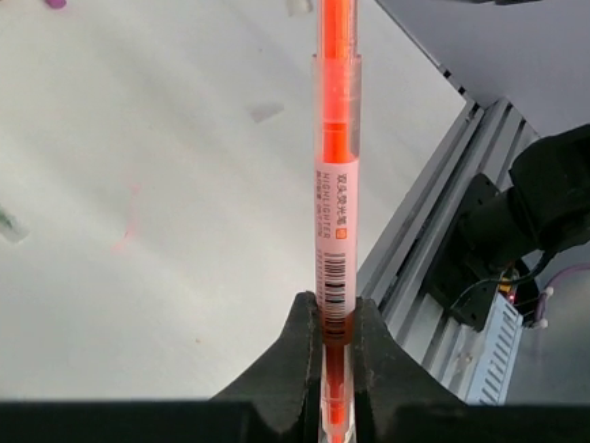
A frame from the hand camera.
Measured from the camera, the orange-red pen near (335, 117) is 4.2 in away.
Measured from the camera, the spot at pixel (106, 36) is 15.4 in away.
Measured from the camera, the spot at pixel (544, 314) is 20.5 in away.
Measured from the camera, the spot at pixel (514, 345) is 18.7 in away.
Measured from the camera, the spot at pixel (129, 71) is 15.3 in away.
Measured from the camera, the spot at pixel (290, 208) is 16.0 in away.
